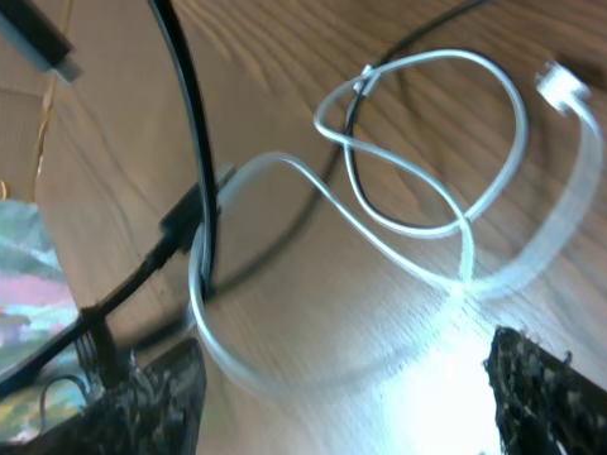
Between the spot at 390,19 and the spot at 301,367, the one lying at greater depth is the spot at 301,367.
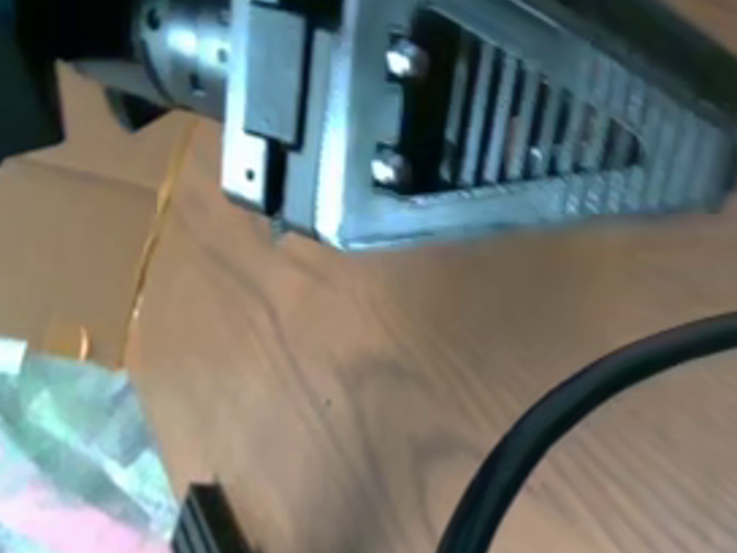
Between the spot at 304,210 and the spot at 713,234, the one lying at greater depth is the spot at 713,234.
